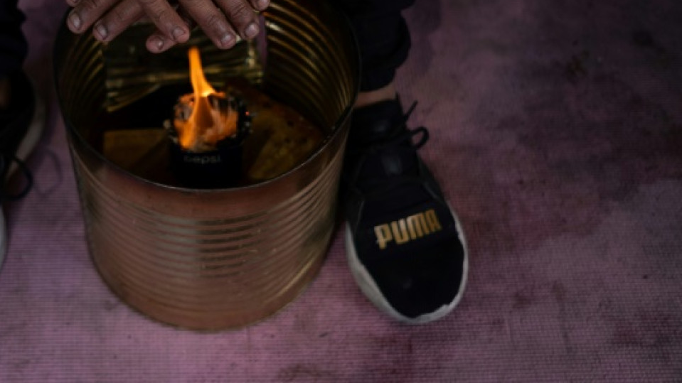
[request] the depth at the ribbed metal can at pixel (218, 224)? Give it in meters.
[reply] 0.903 m
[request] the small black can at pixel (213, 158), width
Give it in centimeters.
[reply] 6.4 cm
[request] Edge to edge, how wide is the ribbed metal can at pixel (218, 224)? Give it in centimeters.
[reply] 23.7 cm
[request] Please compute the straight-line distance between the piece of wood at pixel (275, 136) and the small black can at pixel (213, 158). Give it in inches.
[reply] 3.6 in
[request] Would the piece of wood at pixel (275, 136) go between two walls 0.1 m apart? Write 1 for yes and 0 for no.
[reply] 1
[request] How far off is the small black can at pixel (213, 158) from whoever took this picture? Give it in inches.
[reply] 37.4 in
